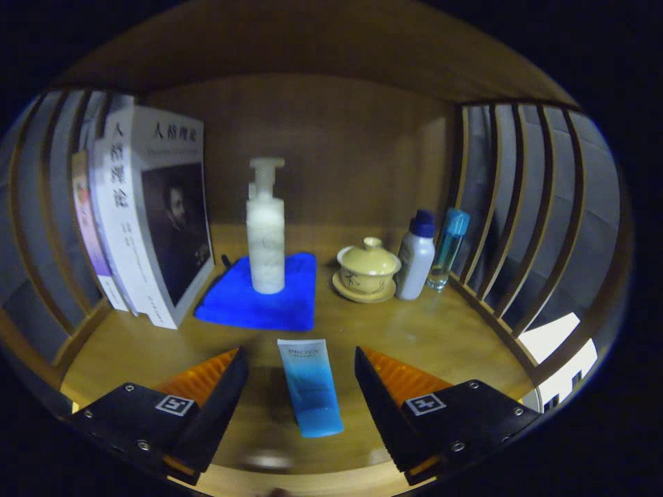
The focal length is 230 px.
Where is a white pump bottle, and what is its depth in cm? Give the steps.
Location: (265, 235)
Endpoints: (246, 226), (284, 226)
Span in pixels = 284 - 246 = 38 px
True span ≈ 4.0 cm
Distance = focal length × true span / span in pixels = 230 × 4.0 / 38 = 24.2 cm
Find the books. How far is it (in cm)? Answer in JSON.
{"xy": [157, 213], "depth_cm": 18.0}
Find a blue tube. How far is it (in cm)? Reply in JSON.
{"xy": [310, 386], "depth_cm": 15.9}
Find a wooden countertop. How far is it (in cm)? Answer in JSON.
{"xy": [446, 338], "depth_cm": 21.1}
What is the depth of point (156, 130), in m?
0.142
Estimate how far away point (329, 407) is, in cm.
13.8
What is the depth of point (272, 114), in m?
0.251
